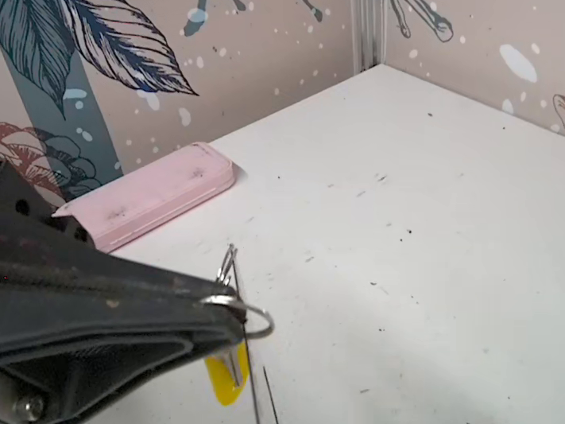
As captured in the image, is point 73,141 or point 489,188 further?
point 73,141

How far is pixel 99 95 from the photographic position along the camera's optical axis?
725 mm

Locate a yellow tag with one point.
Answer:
[226,380]

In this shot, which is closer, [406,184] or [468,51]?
[406,184]

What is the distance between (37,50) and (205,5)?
0.228 metres

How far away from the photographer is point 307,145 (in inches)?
28.27

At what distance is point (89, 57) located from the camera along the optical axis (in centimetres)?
69.8

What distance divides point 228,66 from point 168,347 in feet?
2.334

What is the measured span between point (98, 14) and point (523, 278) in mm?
571

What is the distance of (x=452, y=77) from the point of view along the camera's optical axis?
0.826 metres

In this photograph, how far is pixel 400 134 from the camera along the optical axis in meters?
0.712

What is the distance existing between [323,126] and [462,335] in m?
0.380

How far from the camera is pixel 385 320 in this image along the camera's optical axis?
0.473m

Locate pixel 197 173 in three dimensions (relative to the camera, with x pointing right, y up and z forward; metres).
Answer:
(-0.102, 0.042, 0.656)

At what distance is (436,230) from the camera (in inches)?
21.95

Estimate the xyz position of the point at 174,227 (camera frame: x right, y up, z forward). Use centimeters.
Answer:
(-12.2, -1.9, 61.8)

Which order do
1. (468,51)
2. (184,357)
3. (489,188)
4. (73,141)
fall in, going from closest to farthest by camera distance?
(184,357)
(489,188)
(73,141)
(468,51)

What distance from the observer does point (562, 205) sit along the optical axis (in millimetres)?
561
